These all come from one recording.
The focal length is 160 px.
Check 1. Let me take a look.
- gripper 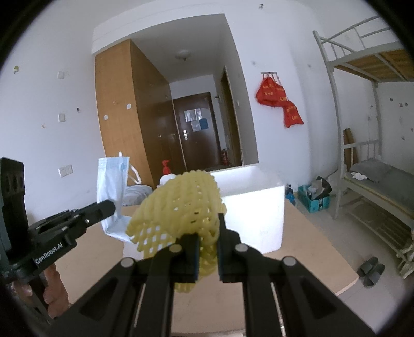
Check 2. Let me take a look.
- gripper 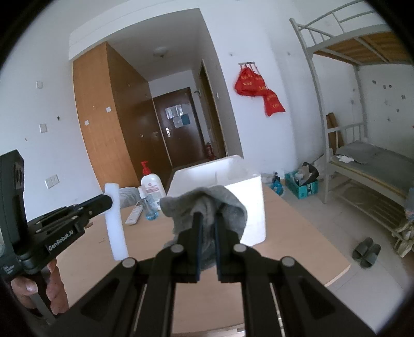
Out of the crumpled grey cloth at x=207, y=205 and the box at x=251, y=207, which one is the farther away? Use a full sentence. Between the crumpled grey cloth at x=207, y=205 and the box at x=251, y=207, the one lying at greater depth is the box.
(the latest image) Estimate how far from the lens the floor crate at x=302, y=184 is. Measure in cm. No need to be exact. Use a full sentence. Judging by eye, the floor crate at x=302, y=184 is 153cm from the camera.
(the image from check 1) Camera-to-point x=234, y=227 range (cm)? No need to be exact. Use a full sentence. The distance between the lens and point x=234, y=227 is 28cm.
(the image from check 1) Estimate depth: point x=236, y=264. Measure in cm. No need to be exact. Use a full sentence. The estimated depth of point x=236, y=264 from the camera is 7cm.
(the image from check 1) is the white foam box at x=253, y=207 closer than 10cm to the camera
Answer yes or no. no
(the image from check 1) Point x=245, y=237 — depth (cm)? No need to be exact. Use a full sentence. From where the picture was taken, point x=245, y=237 is about 29cm away.
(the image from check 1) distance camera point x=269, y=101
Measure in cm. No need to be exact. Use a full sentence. Relative to the camera, point x=269, y=101 sits at a depth of 142cm.
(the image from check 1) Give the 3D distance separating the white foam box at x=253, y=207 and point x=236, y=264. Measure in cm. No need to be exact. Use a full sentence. The 3D distance between the white foam box at x=253, y=207 and point x=236, y=264 comes to 21cm.
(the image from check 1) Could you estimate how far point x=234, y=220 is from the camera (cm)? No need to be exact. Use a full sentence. The range from the camera to point x=234, y=220 is 28cm.
